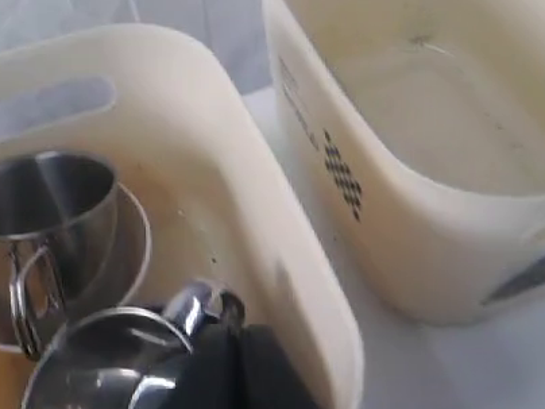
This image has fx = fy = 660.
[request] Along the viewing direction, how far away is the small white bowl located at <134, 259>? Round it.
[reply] 35 cm
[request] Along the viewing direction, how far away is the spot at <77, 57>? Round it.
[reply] 34 cm
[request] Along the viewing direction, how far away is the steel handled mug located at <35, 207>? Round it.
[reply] 34 cm
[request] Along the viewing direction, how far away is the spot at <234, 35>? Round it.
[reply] 54 cm
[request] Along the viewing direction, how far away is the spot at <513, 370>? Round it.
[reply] 38 cm
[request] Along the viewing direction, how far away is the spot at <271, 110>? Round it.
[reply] 50 cm
